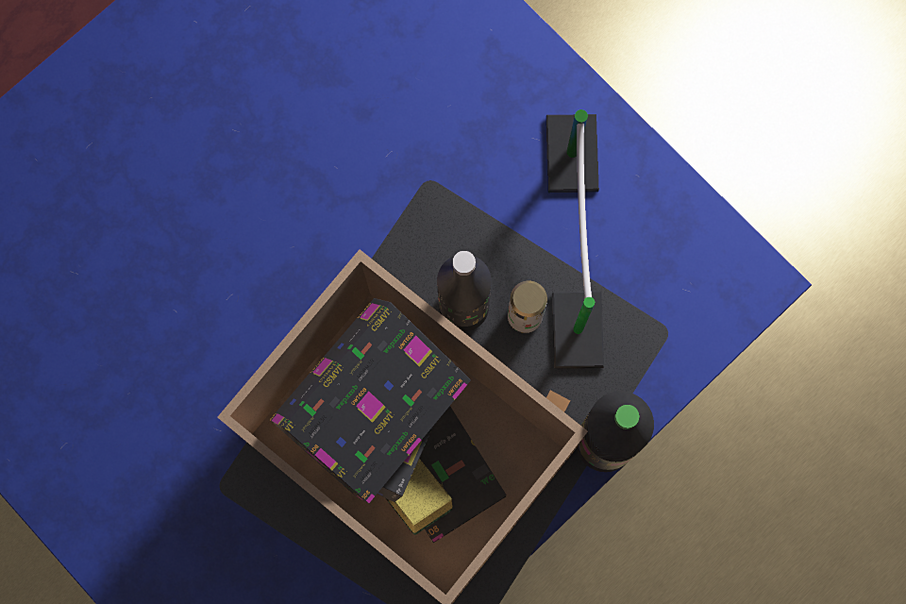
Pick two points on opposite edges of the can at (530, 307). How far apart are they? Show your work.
Physical size ≈ 5.0 cm
Edges: (510, 303), (544, 310)
Size in the image = √((544 - 510)² + (310 - 303)²) = 35 px
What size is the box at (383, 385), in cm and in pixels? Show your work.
Physical size ≈ 22.0 cm
Edges: (318, 462), (425, 337)
Size in the image = √((425 - 318)² + (462 - 337)²) = 165 px
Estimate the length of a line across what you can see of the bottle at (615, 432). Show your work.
Physical size ≈ 8.4 cm
Edges: (592, 410), (637, 454)
Size in the image = √((637 - 592)² + (454 - 410)²) = 63 px
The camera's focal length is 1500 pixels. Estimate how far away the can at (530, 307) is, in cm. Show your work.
Depth = focal length × physical size / size in the image = 1500 × 5.0 / 35 = 214.3 cm
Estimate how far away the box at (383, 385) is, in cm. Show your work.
Depth = focal length × physical size / size in the image = 1500 × 22.0 / 165 = 200.0 cm
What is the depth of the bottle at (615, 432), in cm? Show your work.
Depth = focal length × physical size / size in the image = 1500 × 8.4 / 63 = 200.0 cm
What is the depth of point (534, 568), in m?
2.994
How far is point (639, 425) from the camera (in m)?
1.966
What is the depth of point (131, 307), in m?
2.285
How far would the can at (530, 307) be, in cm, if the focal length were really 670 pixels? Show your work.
Depth = focal length × physical size / size in the image = 670 × 5.0 / 35 = 95.7 cm
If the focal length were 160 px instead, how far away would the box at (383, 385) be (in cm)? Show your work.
Depth = focal length × physical size / size in the image = 160 × 22.0 / 165 = 21.3 cm
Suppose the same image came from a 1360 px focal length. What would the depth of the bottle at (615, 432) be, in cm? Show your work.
Depth = focal length × physical size / size in the image = 1360 × 8.4 / 63 = 181.3 cm
